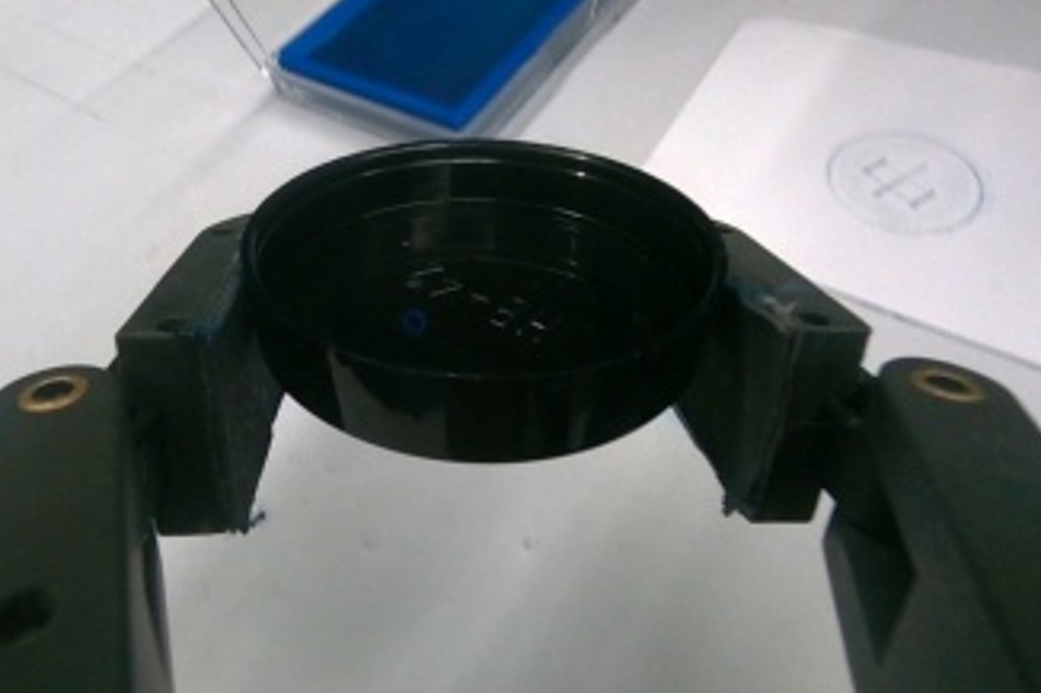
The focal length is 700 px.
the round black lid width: 5.5 cm.
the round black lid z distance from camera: 9.6 cm.
